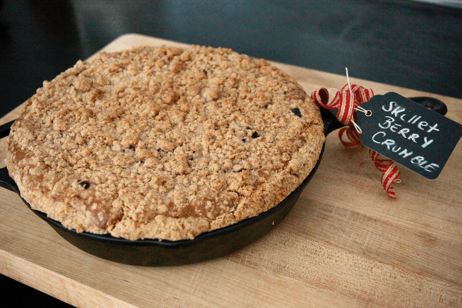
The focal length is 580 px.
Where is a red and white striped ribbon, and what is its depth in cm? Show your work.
Pixel: (350, 131)
Edge pixels: (325, 88), (395, 198)
Apparent size = √((395 − 325)² + (198 − 88)²) = 130 px
Real size ≈ 12.6 cm
Distance from the camera = focal length × real size / apparent size = 580 × 12.6 / 130 = 56.2 cm
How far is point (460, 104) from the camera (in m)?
0.664
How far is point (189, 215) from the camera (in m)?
0.451
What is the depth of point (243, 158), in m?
0.491
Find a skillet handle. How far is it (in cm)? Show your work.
Pixel: (418, 99)
Edge pixels: (323, 121), (443, 102)
Apparent size = √((443 − 323)² + (121 − 102)²) = 121 px
Real size ≈ 11.7 cm
Distance from the camera = focal length × real size / apparent size = 580 × 11.7 / 121 = 56.1 cm
